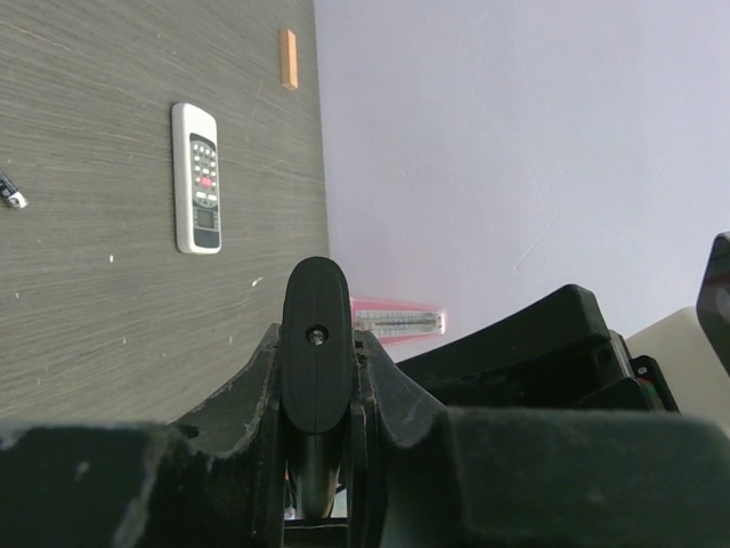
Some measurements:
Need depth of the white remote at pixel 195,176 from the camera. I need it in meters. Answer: 0.429 m.
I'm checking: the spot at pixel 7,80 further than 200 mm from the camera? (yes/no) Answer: Yes.
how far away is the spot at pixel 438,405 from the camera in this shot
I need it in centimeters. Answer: 8.7 cm.
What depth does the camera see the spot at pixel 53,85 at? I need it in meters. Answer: 0.303 m.
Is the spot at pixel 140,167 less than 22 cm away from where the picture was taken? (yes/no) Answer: No.
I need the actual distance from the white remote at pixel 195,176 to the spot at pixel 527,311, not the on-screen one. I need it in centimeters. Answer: 34.1 cm.
